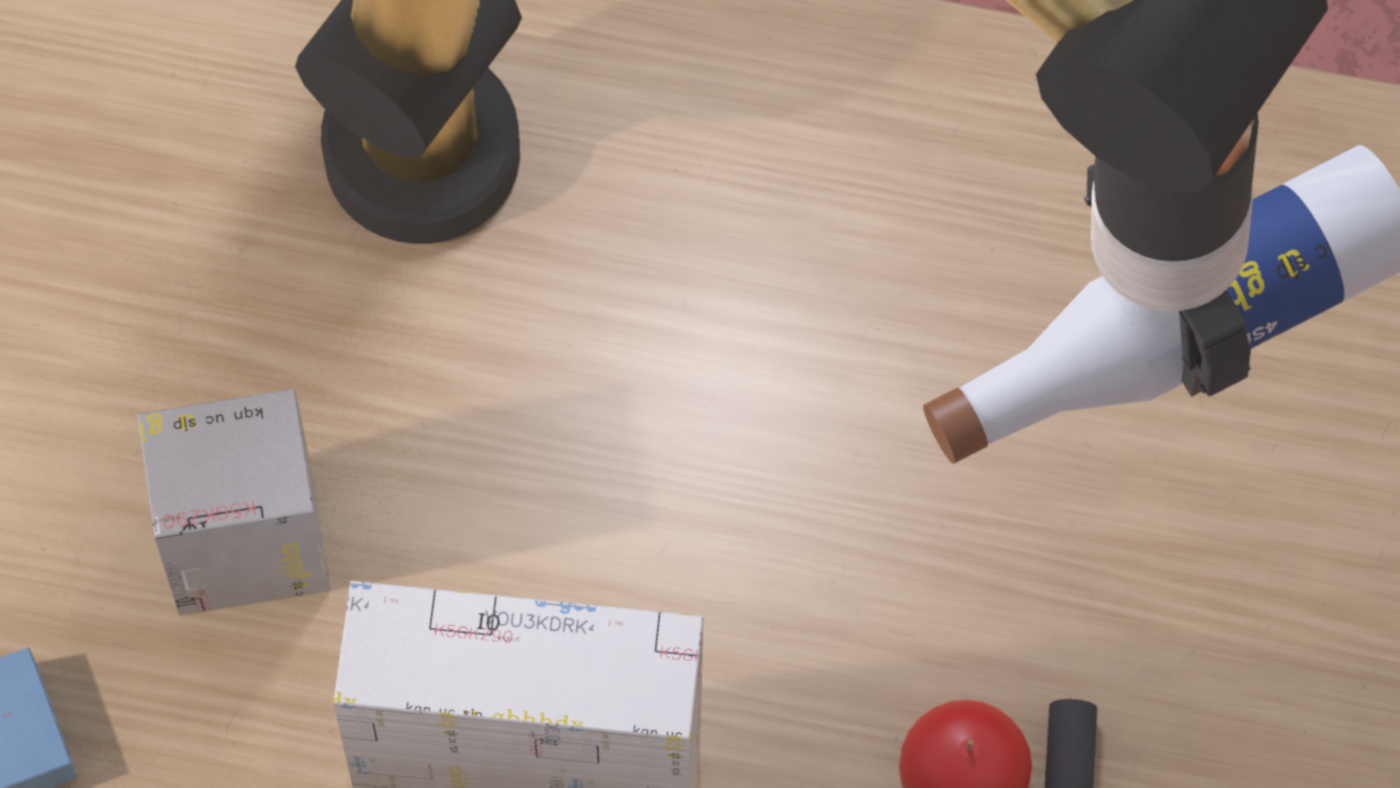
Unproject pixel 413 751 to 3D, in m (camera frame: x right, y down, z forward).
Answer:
(-0.137, 0.171, 2.140)

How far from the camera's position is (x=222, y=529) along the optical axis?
222.4 cm

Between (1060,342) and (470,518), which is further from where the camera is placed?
(470,518)

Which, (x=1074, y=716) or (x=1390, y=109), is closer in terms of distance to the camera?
(x=1074, y=716)

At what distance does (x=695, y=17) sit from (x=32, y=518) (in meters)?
0.45

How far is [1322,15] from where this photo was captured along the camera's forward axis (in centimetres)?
176.2

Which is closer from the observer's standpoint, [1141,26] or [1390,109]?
[1141,26]

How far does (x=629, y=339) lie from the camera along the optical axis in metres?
2.39

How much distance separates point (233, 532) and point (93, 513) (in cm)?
14.8

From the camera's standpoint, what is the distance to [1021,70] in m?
2.45

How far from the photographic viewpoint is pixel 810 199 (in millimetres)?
2420

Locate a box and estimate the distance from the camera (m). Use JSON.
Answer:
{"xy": [516, 692], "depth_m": 2.083}

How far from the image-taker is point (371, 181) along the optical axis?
7.819 ft

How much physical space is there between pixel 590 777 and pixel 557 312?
1.097 ft

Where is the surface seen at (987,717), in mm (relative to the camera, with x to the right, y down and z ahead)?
(144, 163, 2254)

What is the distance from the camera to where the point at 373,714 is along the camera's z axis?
6.860 ft

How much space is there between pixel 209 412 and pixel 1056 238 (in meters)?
0.48

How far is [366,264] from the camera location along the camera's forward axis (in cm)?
240.4
